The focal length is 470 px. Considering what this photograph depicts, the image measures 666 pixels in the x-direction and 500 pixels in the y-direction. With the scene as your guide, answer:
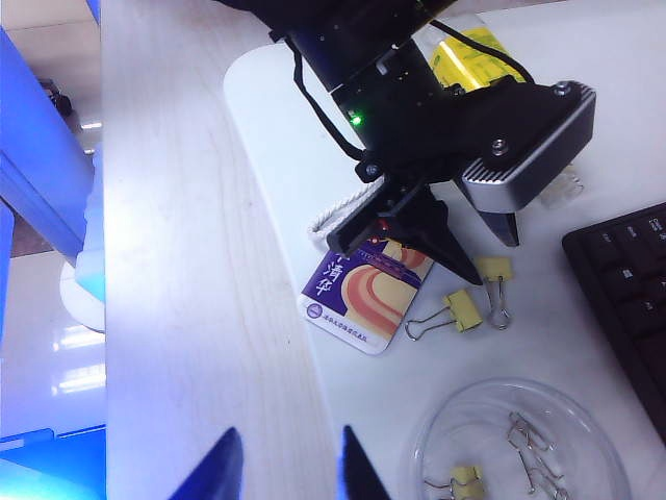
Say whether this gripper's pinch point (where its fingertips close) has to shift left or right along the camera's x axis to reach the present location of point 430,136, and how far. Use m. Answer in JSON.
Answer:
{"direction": "right", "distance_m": 0.055}

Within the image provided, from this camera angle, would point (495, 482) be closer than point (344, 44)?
No

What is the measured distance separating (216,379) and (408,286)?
6.36 inches

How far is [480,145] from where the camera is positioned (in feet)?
0.692

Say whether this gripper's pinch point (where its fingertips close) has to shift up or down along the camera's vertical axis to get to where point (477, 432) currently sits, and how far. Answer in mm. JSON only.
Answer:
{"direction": "down", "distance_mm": 75}

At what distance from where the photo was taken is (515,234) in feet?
1.042

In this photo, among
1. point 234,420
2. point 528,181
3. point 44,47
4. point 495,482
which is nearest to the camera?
point 528,181

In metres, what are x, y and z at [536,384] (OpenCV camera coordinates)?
(0.126, 0.087, 0.304)

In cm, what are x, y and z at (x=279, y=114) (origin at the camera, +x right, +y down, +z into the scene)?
(-5.1, -11.6, 40.8)

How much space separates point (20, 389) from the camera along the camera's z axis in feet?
3.306

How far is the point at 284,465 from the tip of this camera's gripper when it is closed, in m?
0.265

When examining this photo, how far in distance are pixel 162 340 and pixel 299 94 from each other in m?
0.237

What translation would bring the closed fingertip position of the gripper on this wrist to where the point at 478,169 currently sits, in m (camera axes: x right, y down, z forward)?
(0.071, -0.073, 0.116)

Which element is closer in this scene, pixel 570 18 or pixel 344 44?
pixel 344 44

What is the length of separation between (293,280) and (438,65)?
0.207 meters

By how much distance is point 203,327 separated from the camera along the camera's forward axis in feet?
1.240

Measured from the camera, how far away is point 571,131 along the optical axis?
19.8 centimetres

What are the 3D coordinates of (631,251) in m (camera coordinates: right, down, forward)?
(0.199, 0.002, 0.324)

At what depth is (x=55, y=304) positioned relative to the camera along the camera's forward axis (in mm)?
1102

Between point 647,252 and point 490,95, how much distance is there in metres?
0.189

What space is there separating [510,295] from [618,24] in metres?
0.331

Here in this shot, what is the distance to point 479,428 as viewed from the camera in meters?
0.291

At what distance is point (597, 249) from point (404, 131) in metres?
0.174

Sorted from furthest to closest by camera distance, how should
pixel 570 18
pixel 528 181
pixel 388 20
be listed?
1. pixel 570 18
2. pixel 388 20
3. pixel 528 181

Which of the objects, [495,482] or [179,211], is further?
[179,211]

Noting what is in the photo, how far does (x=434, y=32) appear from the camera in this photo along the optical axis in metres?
0.456

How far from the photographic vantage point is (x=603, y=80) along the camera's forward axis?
433 mm
